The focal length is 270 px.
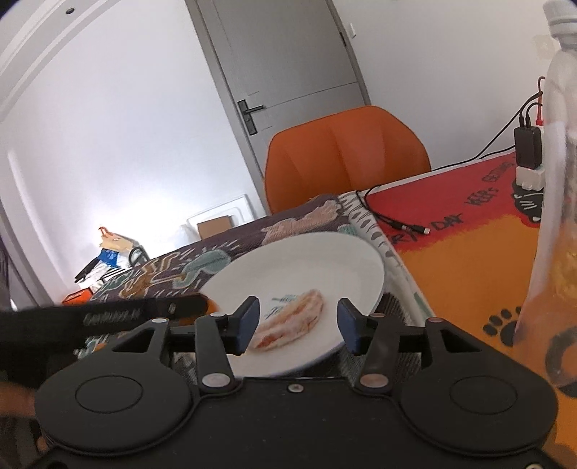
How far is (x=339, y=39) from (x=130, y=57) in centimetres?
143.2

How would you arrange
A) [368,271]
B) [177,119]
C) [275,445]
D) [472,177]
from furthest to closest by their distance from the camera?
[177,119], [472,177], [368,271], [275,445]

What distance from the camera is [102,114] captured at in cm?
143.1

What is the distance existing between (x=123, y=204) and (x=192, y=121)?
0.83 metres

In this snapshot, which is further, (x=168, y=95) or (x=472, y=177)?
(x=168, y=95)

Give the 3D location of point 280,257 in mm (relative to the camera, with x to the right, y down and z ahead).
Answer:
(-19, 23, 335)

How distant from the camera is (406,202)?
42.2 centimetres

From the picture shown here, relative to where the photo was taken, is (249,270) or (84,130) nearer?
(249,270)

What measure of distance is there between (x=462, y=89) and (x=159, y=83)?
1.72 metres

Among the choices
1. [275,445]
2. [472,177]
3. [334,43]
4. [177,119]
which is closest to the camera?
[275,445]

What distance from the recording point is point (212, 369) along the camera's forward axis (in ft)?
0.20

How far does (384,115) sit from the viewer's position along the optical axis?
0.72 m

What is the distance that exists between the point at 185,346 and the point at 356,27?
1.70 meters

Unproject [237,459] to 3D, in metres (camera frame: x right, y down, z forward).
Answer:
(-0.010, 0.038, 0.034)

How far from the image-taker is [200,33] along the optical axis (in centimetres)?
128.3

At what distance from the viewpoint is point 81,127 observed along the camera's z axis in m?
1.44

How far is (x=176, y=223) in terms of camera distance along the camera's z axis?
1.82 metres

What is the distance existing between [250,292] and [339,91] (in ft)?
5.25

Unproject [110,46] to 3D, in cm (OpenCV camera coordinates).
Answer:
(-135.3, -139.9, 122.0)

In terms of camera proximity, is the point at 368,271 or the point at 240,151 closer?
the point at 368,271

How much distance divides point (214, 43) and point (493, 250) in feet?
5.98

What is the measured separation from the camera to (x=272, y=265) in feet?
1.09

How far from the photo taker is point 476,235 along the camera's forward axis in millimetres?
285
